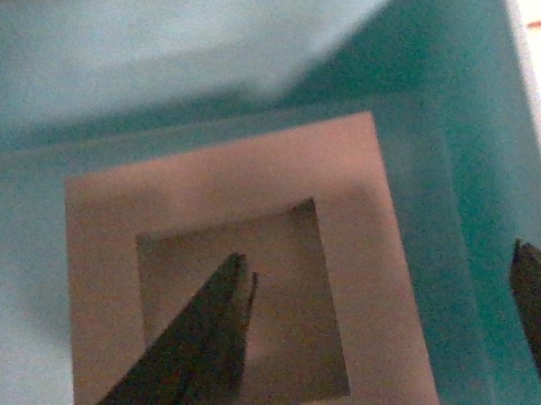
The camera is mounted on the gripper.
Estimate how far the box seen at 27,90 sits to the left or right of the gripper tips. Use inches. Left: 4.5in
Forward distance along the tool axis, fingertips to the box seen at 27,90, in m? 0.101m
